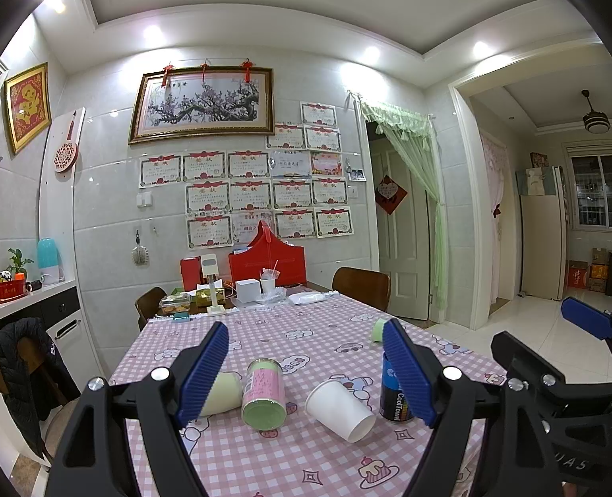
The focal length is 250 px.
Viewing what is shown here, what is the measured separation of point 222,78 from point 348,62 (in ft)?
3.68

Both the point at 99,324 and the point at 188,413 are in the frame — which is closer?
the point at 188,413

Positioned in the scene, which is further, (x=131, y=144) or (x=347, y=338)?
(x=131, y=144)

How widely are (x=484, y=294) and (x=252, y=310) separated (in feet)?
7.06

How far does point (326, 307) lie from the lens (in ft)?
2.97

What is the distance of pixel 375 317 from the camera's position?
0.75 metres

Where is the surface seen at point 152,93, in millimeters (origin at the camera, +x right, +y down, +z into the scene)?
(-1024, -1065, 1165)

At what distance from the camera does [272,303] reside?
994 millimetres

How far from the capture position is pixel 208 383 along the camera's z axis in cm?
8.3

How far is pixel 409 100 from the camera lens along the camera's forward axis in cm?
195.9

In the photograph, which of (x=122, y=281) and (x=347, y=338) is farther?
(x=122, y=281)

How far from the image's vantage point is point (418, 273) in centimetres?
234.0

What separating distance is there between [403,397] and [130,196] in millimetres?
1592

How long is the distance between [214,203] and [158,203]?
348mm

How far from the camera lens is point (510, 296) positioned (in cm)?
237.5

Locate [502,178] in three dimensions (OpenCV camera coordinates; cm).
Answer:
(226.0, -84.1, 206.9)

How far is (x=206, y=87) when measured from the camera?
4.267ft

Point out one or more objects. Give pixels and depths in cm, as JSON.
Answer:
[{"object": "white paper cup", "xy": [339, 411], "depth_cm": 27.3}]
